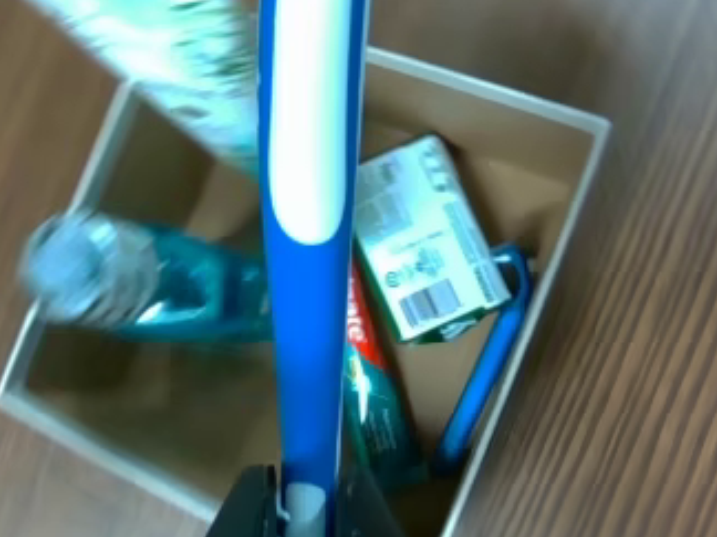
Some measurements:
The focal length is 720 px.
**Could you check if the surface at (503, 3) is closer to the camera than 20 in? Yes or no?**
yes

**At what distance from the camera does the surface at (58, 164) appear? Round it.**
16 in

**Of the surface at (56, 135) and the surface at (503, 118), which is a longer way from the camera?**
the surface at (56, 135)

**How much distance lies between the surface at (58, 164) and the surface at (111, 124), point to point? Round it.**
6 in

